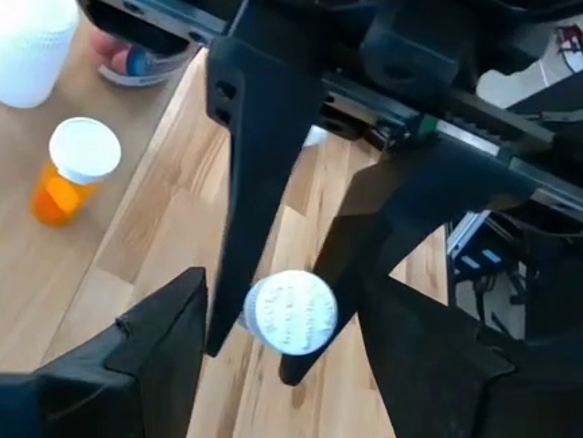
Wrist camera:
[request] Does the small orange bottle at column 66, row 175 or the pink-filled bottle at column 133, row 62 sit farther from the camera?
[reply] the pink-filled bottle
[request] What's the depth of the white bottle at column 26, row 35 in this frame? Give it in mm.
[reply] around 177 mm
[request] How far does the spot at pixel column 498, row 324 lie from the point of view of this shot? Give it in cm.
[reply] around 255 cm
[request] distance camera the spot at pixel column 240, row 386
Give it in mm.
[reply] around 405 mm
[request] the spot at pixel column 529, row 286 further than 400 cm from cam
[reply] no
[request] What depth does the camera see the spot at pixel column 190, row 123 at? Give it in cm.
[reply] around 48 cm
